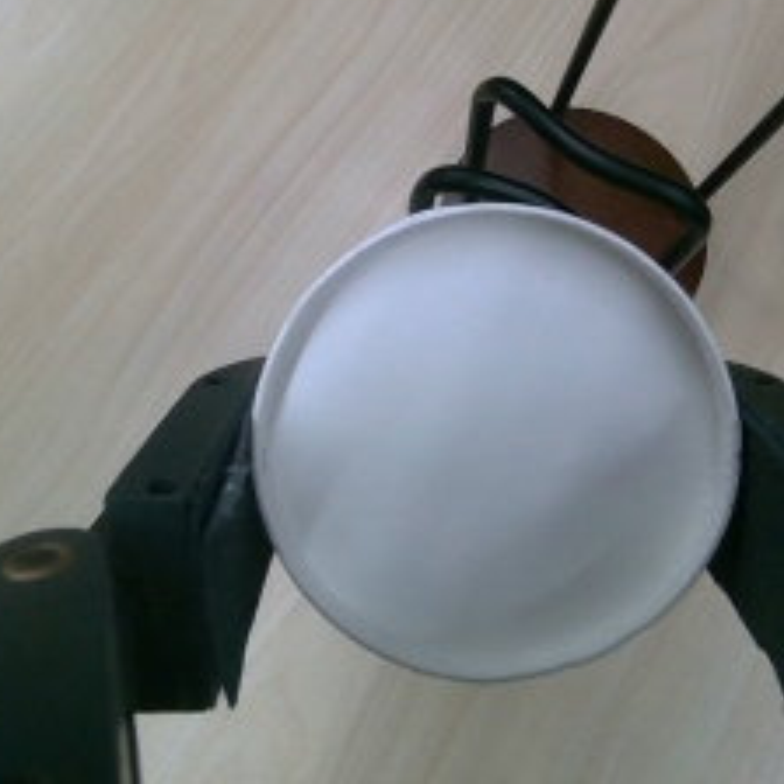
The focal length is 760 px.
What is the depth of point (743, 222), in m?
0.316
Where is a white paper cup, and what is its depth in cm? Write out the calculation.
Pixel: (498, 421)
Edge pixels: (325, 612), (664, 273)
Size in the image = √((664 − 325)² + (612 − 273)²) = 479 px
Real size ≈ 5.2 cm
Distance from the camera = focal length × real size / size in the image = 760 × 5.2 / 479 = 8.3 cm
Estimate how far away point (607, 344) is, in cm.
8.4
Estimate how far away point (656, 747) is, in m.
0.268
